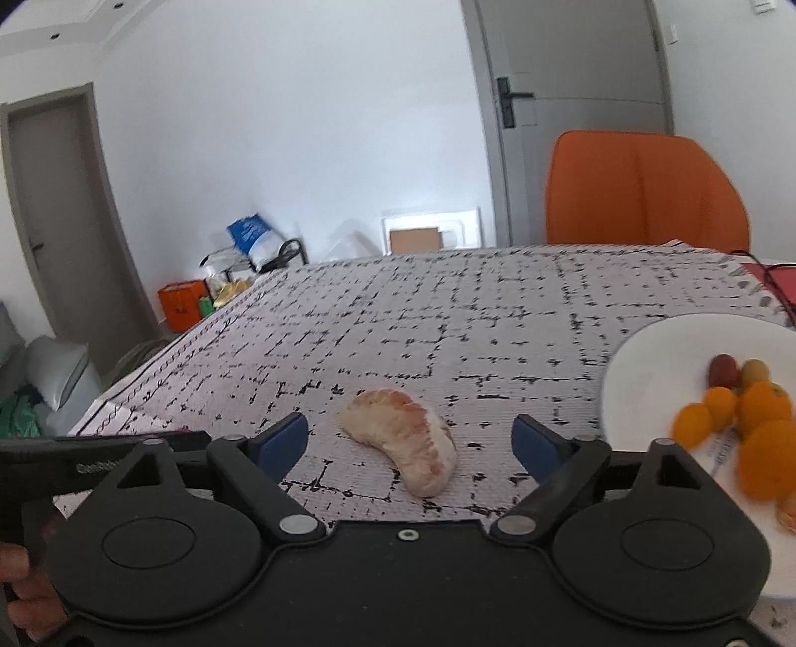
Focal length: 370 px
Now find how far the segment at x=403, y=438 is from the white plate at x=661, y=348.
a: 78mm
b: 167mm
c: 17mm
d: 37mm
b

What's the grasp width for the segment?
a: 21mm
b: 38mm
b

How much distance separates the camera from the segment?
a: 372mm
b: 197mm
b

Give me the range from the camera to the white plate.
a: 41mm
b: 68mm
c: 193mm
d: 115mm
c

